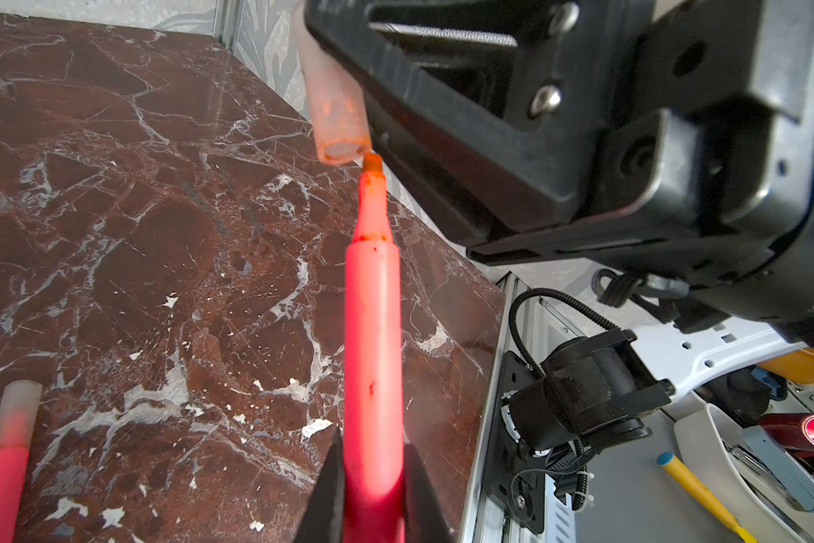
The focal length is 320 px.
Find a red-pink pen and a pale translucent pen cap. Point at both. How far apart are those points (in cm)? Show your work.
Red-pink pen: pixel (373, 343), depth ~ 7.3 cm
Pale translucent pen cap: pixel (339, 123), depth ~ 8.6 cm
Gap in the image plane ~ 5.4 cm
Depth gap = 8.6 - 7.3 = 1.3 cm
Distance = sqrt(gap in the image plane**2 + depth gap**2) = sqrt(5.4**2 + 1.3**2) = 5.6 cm
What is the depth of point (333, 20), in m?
0.077
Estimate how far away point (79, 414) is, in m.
0.200
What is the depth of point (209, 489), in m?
0.210
